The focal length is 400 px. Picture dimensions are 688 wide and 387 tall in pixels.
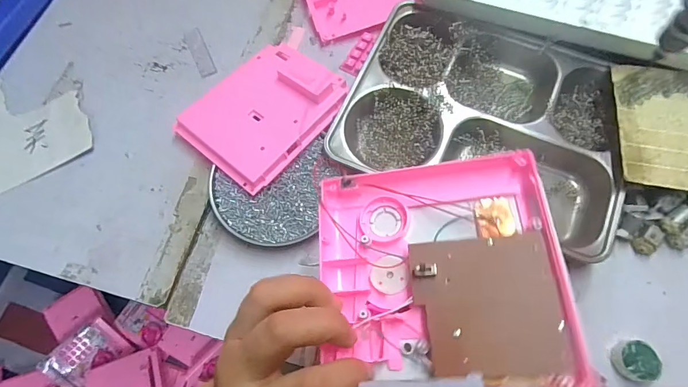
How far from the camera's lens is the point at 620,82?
39.5 centimetres

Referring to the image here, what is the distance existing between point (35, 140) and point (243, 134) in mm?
245

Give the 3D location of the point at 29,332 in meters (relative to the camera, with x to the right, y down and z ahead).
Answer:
(-0.860, 0.379, 1.081)

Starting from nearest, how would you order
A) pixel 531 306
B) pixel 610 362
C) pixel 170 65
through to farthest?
pixel 531 306, pixel 610 362, pixel 170 65

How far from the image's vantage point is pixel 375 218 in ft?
0.847

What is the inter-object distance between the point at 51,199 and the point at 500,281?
0.444 metres

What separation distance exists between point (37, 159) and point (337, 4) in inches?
15.17

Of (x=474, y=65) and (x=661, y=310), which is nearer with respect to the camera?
(x=661, y=310)

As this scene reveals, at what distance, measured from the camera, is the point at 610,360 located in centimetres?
35.3

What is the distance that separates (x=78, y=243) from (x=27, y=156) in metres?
0.124

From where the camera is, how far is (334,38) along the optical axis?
18.68 inches

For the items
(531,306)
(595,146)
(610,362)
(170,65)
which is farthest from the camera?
(170,65)

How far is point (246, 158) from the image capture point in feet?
1.288

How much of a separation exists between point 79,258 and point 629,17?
59.2 cm

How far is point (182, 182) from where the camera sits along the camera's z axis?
0.416m

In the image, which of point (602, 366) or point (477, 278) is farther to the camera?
point (602, 366)

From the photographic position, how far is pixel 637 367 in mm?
336

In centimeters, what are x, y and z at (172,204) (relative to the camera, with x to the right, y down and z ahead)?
(-17.8, 1.2, 41.0)

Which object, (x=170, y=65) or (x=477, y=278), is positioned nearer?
(x=477, y=278)

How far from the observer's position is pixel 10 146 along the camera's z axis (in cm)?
43.8

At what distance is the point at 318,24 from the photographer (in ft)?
1.576

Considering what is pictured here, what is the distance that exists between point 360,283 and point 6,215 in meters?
0.401

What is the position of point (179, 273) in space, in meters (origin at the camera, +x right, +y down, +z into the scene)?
(-0.162, 0.078, 0.390)
